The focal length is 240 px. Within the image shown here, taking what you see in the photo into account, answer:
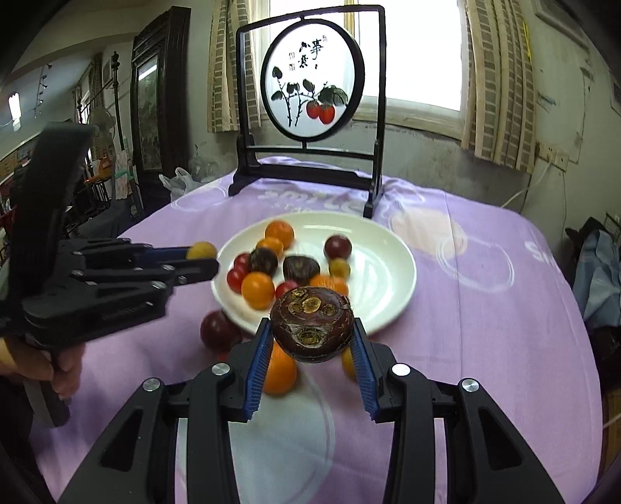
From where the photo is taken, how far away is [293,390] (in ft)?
0.63

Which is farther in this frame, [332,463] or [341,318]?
[332,463]

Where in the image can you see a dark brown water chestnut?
[311,324]

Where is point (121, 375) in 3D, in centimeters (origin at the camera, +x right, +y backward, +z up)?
(-21.4, -18.3, -12.6)

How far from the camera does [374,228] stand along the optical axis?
35.2 cm

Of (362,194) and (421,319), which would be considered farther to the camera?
(362,194)

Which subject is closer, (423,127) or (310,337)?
(310,337)

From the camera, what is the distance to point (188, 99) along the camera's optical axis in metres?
1.17

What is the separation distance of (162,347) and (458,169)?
45.97 inches

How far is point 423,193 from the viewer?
20.35 inches

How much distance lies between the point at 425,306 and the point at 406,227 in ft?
0.61

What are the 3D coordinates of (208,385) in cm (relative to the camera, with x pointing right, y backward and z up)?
(-3.3, -6.5, -3.9)

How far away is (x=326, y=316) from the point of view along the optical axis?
109mm

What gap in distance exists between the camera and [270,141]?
1.17 meters

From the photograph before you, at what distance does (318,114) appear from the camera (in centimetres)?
42.2

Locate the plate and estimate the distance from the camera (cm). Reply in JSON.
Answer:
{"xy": [392, 271], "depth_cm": 29.9}

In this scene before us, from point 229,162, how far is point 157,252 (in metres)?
1.38

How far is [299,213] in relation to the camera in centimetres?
39.2

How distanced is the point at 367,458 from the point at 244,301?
209 mm
